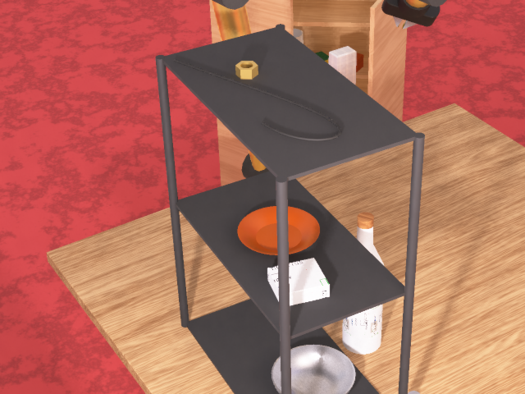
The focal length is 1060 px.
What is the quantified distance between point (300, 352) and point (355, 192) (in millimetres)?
605

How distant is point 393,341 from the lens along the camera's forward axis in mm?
2089

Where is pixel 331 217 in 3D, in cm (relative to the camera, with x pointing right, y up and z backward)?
(12.5, -3.6, -191.9)

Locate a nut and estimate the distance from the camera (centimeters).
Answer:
(246, 70), 172.2 centimeters

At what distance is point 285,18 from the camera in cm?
334.0

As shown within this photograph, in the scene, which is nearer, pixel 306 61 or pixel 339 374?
pixel 306 61

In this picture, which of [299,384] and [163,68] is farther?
[299,384]

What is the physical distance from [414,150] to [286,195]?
0.220 meters

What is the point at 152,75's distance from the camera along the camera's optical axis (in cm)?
487.5

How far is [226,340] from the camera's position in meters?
2.098

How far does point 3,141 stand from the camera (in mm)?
4437

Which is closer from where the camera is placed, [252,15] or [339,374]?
[339,374]

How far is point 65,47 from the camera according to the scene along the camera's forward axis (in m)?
5.142

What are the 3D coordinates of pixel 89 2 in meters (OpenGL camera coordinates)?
(-0.904, 1.020, -5.566)

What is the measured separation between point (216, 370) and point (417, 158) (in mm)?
676

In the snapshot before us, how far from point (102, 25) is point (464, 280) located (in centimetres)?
348.7

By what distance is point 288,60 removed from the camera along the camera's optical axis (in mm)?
1782

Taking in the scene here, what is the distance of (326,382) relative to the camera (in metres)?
1.987
